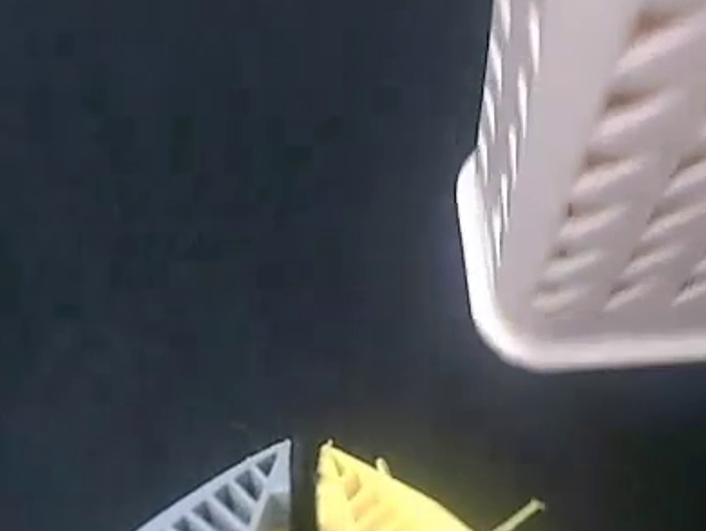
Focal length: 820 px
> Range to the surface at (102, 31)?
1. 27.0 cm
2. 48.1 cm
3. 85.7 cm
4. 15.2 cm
1
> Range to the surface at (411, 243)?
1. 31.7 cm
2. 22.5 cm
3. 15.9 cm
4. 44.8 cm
2
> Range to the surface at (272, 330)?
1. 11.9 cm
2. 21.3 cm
2
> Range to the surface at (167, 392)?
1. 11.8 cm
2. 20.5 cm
2
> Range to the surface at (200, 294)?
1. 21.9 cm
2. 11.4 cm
1
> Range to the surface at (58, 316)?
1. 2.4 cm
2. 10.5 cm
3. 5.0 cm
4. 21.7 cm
4
